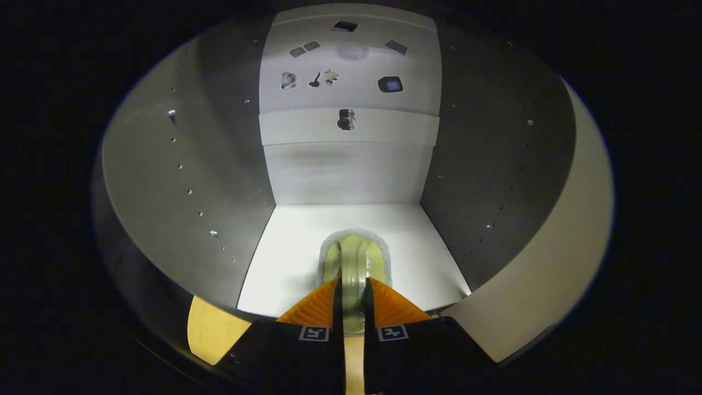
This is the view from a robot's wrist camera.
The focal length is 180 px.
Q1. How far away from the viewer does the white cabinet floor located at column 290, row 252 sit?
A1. 269 millimetres

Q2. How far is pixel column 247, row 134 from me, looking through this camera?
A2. 233 millimetres

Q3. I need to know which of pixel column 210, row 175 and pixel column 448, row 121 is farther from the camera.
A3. pixel column 448, row 121

